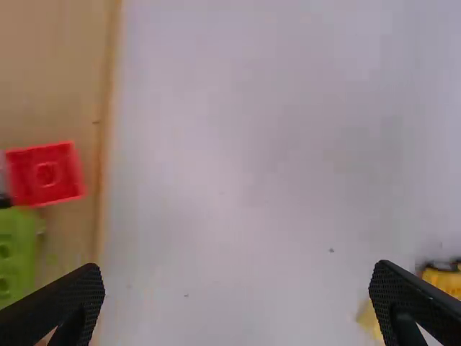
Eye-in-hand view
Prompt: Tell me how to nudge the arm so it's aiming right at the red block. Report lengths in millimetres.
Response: Left 103 mm / up 7 mm.

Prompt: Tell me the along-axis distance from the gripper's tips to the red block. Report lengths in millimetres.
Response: 64 mm.

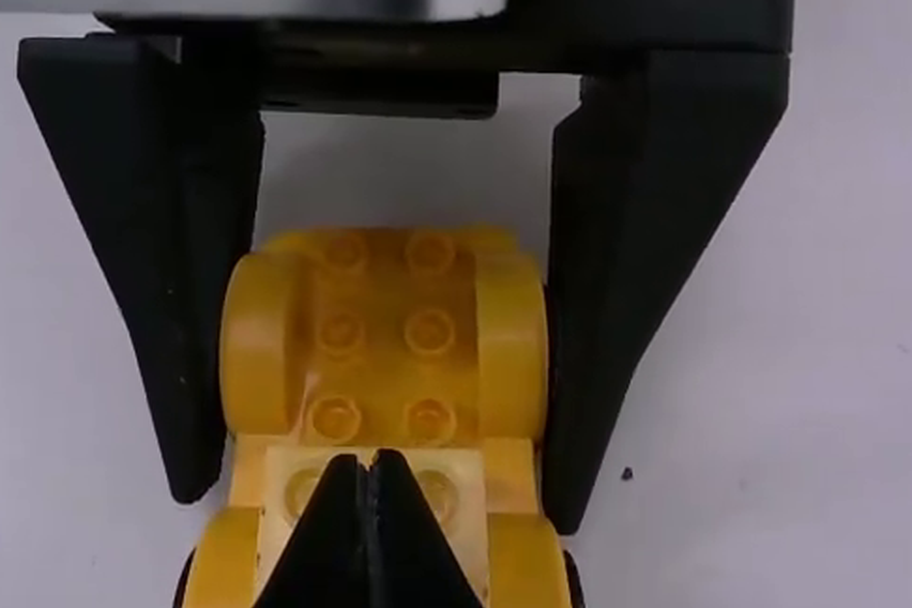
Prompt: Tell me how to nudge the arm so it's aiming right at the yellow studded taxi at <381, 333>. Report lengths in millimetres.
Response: Right 2 mm / up 3 mm.

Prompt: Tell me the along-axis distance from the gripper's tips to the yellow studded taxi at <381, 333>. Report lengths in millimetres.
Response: 33 mm.

